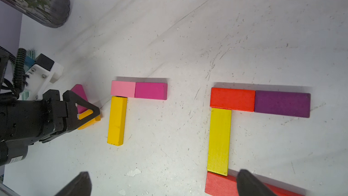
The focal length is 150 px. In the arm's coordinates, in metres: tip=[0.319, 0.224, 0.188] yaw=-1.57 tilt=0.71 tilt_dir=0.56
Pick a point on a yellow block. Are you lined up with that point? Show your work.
Yellow block: pixel (219, 142)
Spot straight below the gripper: (207, 138)
Offset right in the image ≈ 0.020 m
Offset up in the image ≈ -0.002 m
Image right, in the arm's axes = (cos(yaw), sin(yaw)) = (cos(-1.57), sin(-1.57)) = (0.001, -1.000)
Image up, in the arm's axes = (-sin(yaw), cos(yaw)) = (1.000, 0.001)
Move = offset right * image right + offset up * image up = 0.020 * (0.001, -1.000) + (-0.002) * (1.000, 0.001) = (-0.002, -0.020) m
Goal = tip + move = (0.319, 0.224) + (-0.002, -0.020) = (0.317, 0.204) m
Length of the move = sqrt((-0.002)^2 + (-0.020)^2) = 0.02010 m
Lined up (within 0.02 m)? 0.02010 >= 0.02, so no
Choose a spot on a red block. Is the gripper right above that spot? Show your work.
Red block: pixel (233, 99)
Spot straight below the gripper: (207, 138)
Offset right in the image ≈ 0.041 m
Offset up in the image ≈ 0.056 m
Image right, in the arm's axes = (cos(yaw), sin(yaw)) = (cos(-1.57), sin(-1.57)) = (0.001, -1.000)
Image up, in the arm's axes = (-sin(yaw), cos(yaw)) = (1.000, 0.001)
Move = offset right * image right + offset up * image up = 0.041 * (0.001, -1.000) + 0.056 * (1.000, 0.001) = (0.056, -0.041) m
Goal = tip + move = (0.319, 0.224) + (0.056, -0.041) = (0.375, 0.183) m
Length of the move = sqrt(0.056^2 + (-0.041)^2) = 0.069 m
Lined up (within 0.02 m)? 0.069 >= 0.02, so no
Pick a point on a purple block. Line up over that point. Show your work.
Purple block: pixel (281, 104)
Spot straight below the gripper: (207, 138)
Offset right in the image ≈ 0.100 m
Offset up in the image ≈ 0.049 m
Image right, in the arm's axes = (cos(yaw), sin(yaw)) = (cos(-1.57), sin(-1.57)) = (0.001, -1.000)
Image up, in the arm's axes = (-sin(yaw), cos(yaw)) = (1.000, 0.001)
Move = offset right * image right + offset up * image up = 0.100 * (0.001, -1.000) + 0.049 * (1.000, 0.001) = (0.049, -0.100) m
Goal = tip + move = (0.319, 0.224) + (0.049, -0.100) = (0.368, 0.124) m
Length of the move = sqrt(0.049^2 + (-0.100)^2) = 0.111 m
Lined up already (within 0.02 m)? 0.111 >= 0.02, so no
